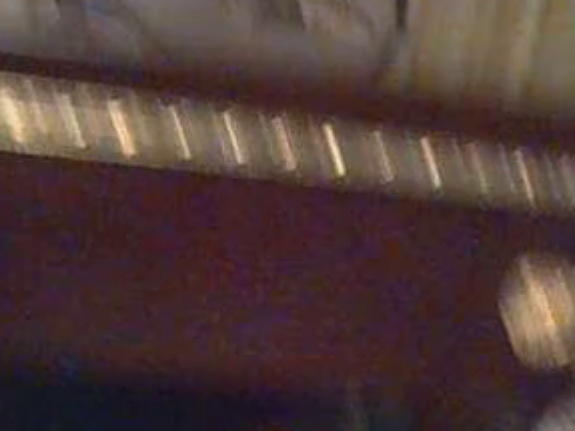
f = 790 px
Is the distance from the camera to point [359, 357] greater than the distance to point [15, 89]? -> yes
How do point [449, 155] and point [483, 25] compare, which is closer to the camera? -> point [449, 155]
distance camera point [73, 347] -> approx. 36.0 cm
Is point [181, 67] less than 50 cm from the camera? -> yes
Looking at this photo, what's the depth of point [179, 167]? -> approx. 33.8 cm
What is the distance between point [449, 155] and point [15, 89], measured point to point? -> approx. 18.4 cm
